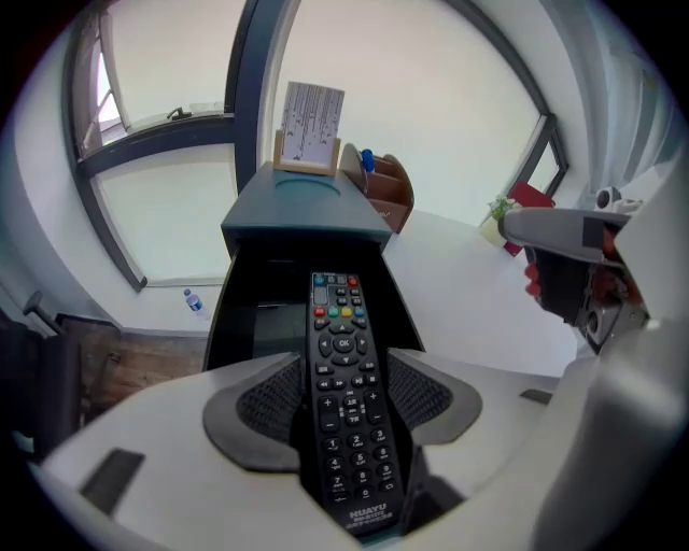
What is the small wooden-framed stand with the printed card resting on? On top of the drawer cabinet
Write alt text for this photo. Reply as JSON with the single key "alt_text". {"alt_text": "Fisheye view of a gripper holding a black remote control over an open drawer on a white table near windows."}
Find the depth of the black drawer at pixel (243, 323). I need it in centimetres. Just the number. 12.1
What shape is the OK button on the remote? Round
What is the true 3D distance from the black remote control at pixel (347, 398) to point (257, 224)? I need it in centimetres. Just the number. 13.0
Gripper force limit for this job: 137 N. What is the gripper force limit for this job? 137 N
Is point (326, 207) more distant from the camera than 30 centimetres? No
